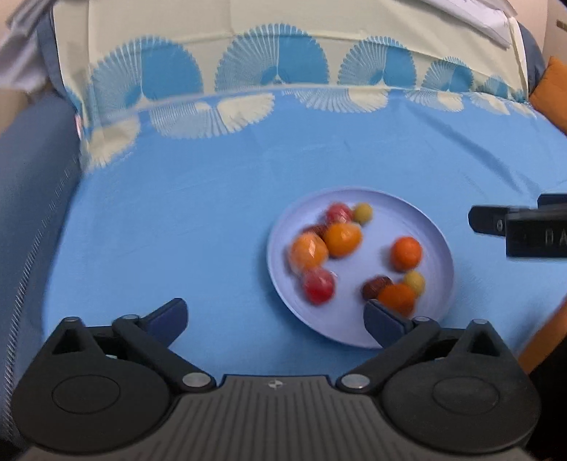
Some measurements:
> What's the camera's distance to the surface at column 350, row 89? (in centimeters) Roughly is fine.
60 cm.
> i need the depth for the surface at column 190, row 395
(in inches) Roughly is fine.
2 in.
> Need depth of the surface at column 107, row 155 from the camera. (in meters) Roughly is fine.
0.46 m.
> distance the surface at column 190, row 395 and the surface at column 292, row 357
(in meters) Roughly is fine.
0.18 m.
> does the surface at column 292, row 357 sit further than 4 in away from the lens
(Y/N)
Y.
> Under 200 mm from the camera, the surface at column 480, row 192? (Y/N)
N.
